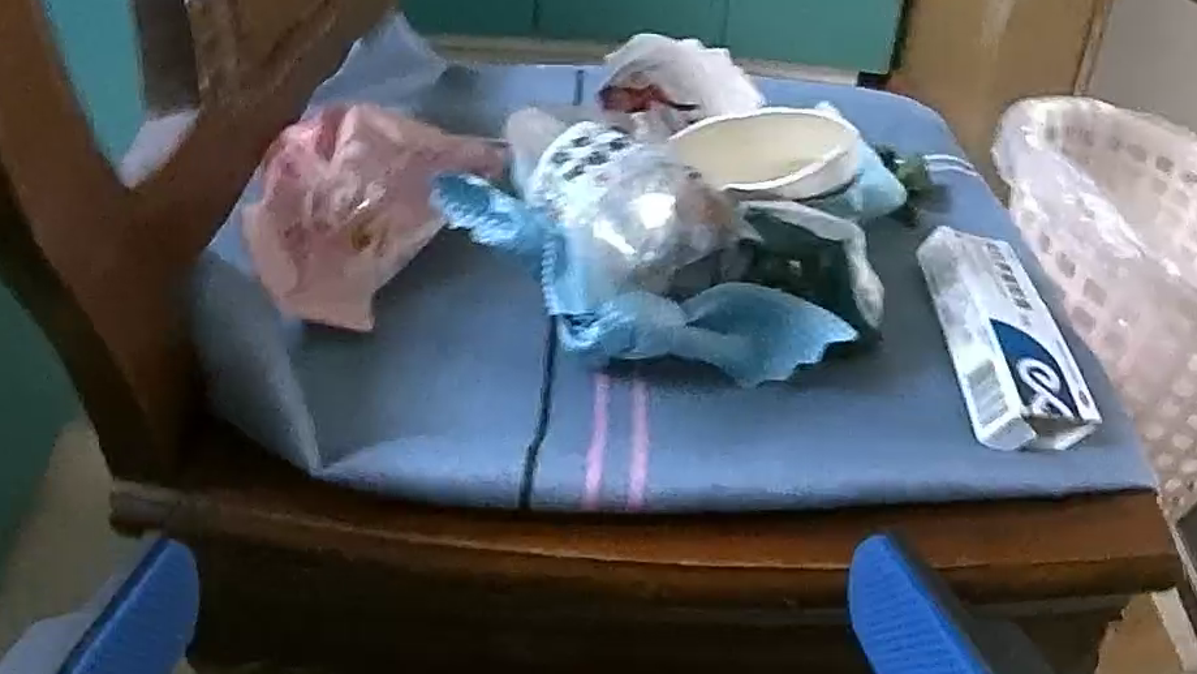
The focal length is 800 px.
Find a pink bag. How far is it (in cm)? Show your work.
Location: (339, 219)
Opposite edges: (280, 134), (418, 250)
Apparent span = √((418 − 280)² + (250 − 134)²) = 180 px
Physical span ≈ 8.0 cm
Depth = focal length × physical span / apparent span = 800 × 8.0 / 180 = 35.6 cm
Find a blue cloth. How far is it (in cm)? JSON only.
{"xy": [461, 400], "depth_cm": 29.7}
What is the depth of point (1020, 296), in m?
0.31
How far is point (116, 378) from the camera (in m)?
0.23
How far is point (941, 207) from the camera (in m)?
0.41
